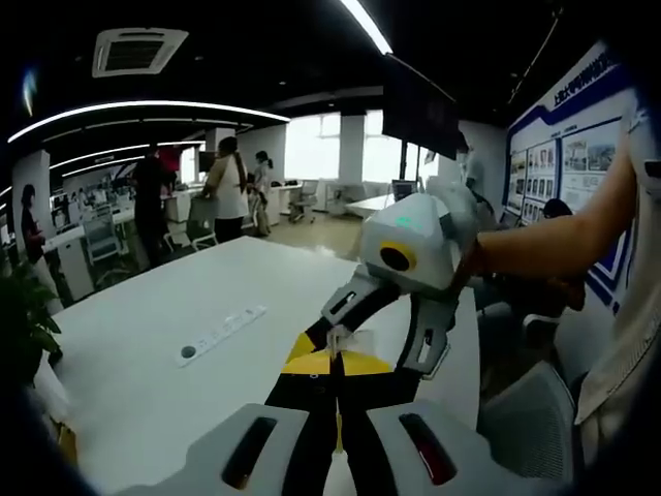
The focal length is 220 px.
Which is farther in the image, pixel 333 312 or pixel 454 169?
pixel 454 169

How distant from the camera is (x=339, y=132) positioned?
4785 mm

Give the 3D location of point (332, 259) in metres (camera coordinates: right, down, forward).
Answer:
(-0.011, 0.050, 0.928)

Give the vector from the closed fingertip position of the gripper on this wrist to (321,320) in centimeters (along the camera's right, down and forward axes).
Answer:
(-0.9, 1.4, 6.3)

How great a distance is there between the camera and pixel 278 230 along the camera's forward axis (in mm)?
4109

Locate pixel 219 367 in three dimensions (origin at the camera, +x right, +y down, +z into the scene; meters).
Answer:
(-0.239, 0.248, 0.359)

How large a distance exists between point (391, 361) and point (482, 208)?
62.17 inches

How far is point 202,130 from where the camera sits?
5084mm

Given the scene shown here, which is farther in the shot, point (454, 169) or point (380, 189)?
point (380, 189)

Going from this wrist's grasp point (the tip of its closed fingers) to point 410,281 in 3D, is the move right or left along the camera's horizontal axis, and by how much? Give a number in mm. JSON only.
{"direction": "right", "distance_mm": 60}

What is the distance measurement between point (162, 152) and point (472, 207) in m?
3.442

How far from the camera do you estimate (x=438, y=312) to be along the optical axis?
150mm

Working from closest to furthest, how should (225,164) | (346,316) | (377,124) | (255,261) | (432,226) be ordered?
(432,226) → (346,316) → (255,261) → (225,164) → (377,124)

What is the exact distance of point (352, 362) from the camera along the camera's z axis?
8.8cm

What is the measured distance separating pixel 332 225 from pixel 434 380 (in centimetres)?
426.8

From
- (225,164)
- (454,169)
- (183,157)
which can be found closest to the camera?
(225,164)

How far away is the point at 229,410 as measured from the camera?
10.61 inches

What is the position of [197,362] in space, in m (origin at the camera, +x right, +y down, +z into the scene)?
(-0.296, 0.247, 0.357)

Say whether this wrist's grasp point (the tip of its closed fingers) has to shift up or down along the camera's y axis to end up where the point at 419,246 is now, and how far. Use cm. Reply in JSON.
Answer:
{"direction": "up", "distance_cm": 5.1}

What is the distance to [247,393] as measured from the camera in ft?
1.035

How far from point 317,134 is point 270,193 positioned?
2.186 meters

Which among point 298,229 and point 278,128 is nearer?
point 298,229

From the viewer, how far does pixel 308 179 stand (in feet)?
16.039

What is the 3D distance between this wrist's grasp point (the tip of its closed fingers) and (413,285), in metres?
0.076

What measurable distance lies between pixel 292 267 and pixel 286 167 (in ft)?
17.577

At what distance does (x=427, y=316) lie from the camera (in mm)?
152

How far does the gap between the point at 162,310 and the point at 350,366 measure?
26.83 inches
